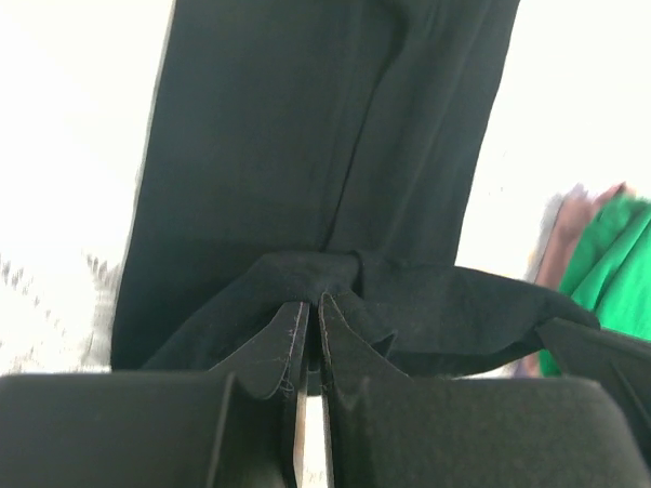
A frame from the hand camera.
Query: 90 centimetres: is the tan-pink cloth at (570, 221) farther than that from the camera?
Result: No.
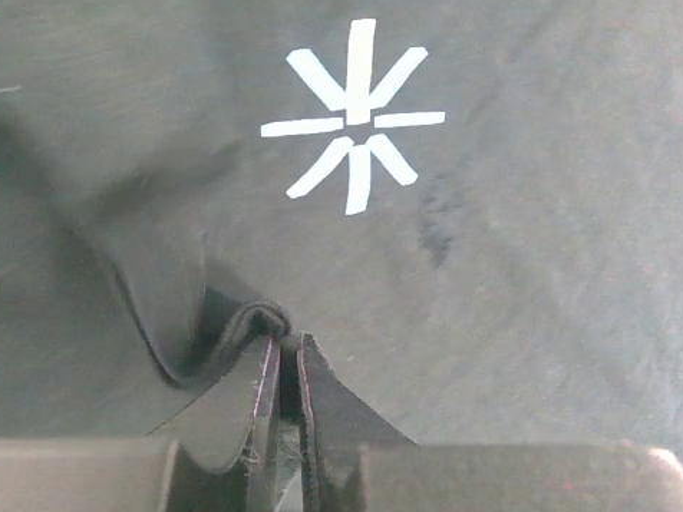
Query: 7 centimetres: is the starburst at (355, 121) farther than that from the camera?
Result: Yes.
